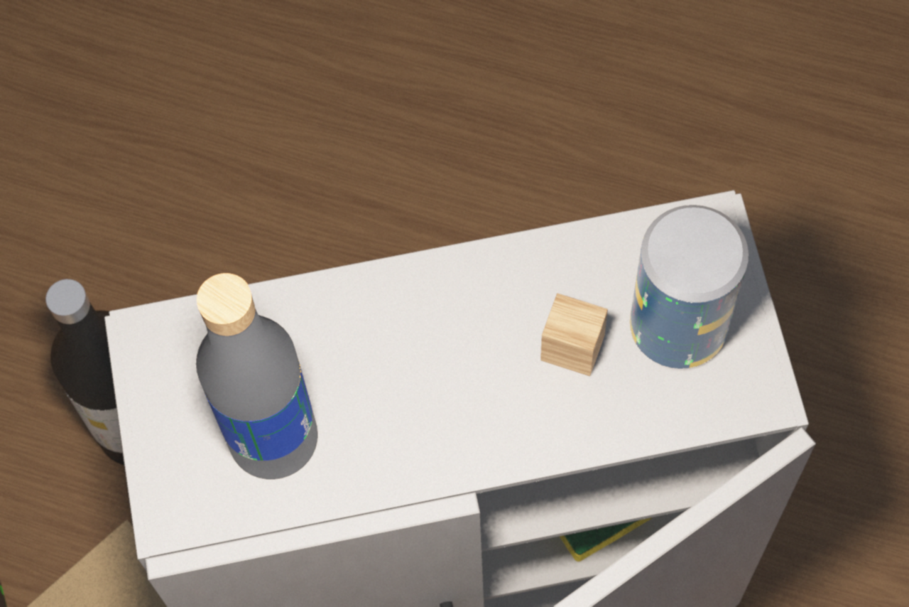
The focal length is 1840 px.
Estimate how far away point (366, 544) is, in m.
1.211
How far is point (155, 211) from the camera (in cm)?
177.7
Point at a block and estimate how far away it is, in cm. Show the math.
Location: (573, 334)
Endpoints: (546, 325), (601, 343)
Size in the image = √((601 − 546)² + (343 − 325)²) = 58 px
Actual size ≈ 3.8 cm
Distance from the camera = focal length × actual size ÷ size in the image = 1840 × 3.8 ÷ 58 = 120.6 cm
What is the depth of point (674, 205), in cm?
128.0
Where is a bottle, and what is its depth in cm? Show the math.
Location: (253, 382)
Endpoints: (204, 391), (298, 360)
Size in the image = √((298 − 204)² + (391 − 360)²) = 99 px
Actual size ≈ 5.8 cm
Distance from the camera = focal length × actual size ÷ size in the image = 1840 × 5.8 ÷ 99 = 107.8 cm
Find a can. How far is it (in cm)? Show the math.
Location: (687, 286)
Endpoints: (636, 274), (736, 299)
Size in the image = √((736 − 636)² + (299 − 274)²) = 103 px
Actual size ≈ 6.4 cm
Distance from the camera = focal length × actual size ÷ size in the image = 1840 × 6.4 ÷ 103 = 114.3 cm
